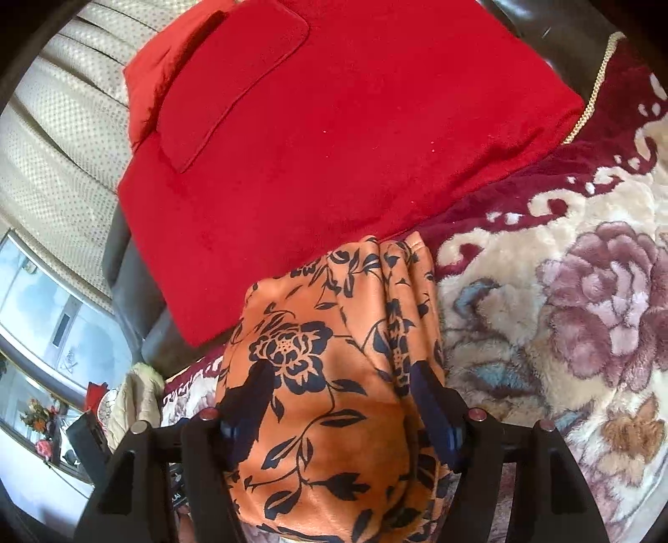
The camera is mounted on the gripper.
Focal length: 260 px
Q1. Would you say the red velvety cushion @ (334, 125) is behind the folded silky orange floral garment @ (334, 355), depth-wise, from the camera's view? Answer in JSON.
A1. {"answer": true}

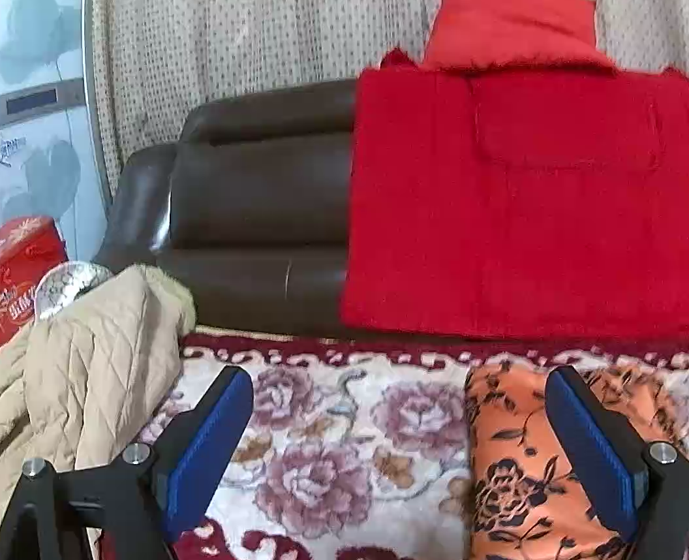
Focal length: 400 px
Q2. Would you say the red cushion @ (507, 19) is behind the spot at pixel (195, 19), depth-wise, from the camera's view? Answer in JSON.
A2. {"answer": false}

